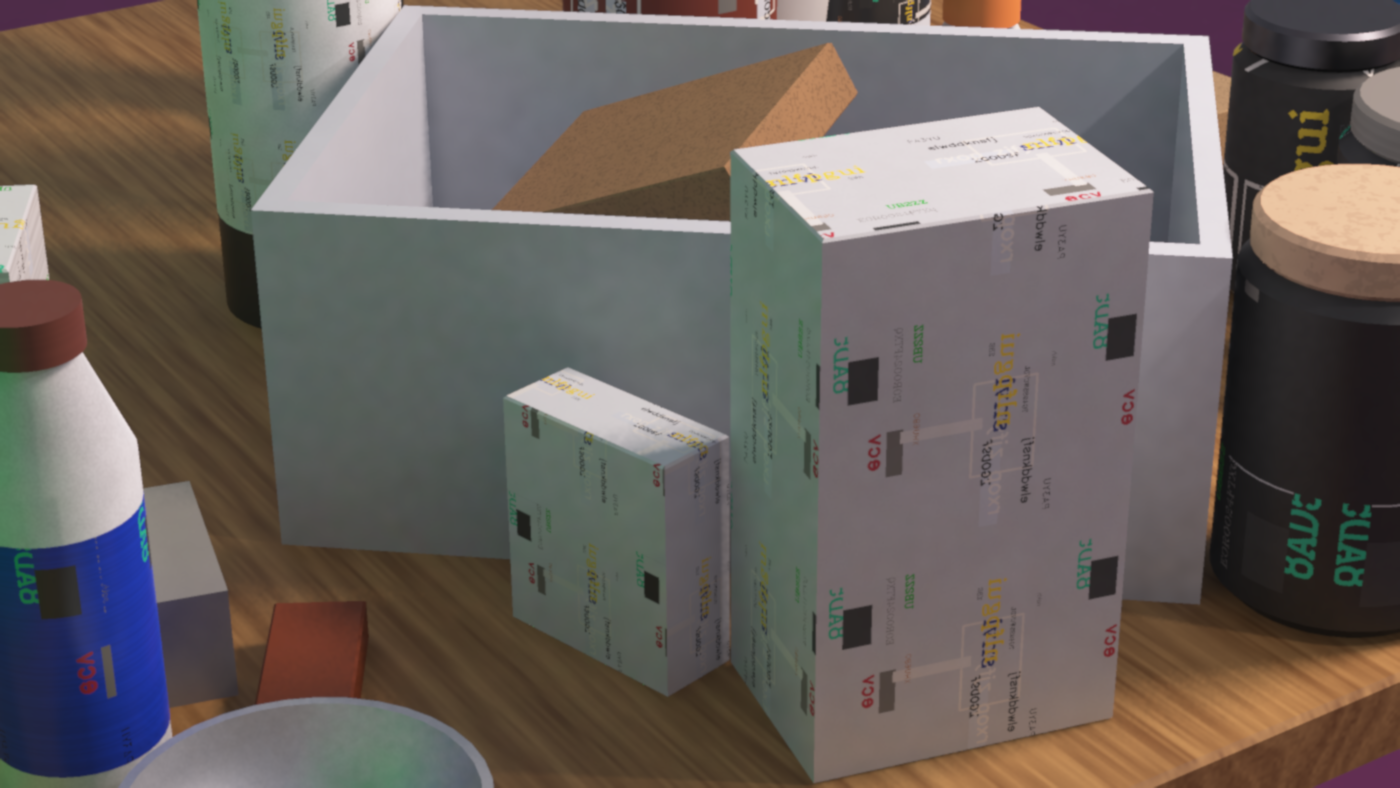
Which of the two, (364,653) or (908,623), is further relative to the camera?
(364,653)

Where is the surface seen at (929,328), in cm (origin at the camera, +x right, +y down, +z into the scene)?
(6.0, -1.7, 68.4)

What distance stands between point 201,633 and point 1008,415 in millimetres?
248

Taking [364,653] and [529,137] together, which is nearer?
[364,653]

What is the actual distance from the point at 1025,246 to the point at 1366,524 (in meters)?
0.17

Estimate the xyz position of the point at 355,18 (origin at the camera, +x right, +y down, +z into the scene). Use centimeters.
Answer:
(-12.7, -13.8, 95.6)

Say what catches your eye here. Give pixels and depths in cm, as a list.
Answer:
- box (683, 140): 86.7 cm

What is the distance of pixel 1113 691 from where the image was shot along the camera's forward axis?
0.76m

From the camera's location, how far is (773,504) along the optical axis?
73.1cm

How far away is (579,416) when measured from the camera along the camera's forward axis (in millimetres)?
770

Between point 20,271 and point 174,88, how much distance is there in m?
0.45

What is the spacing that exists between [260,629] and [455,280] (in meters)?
0.13

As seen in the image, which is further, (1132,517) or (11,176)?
(11,176)

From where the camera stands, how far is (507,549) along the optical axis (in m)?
0.85

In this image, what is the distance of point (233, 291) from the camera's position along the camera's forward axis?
1014 mm

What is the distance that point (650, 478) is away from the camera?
0.75 m

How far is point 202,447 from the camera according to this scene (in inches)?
36.31

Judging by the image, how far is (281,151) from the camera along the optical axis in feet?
3.18
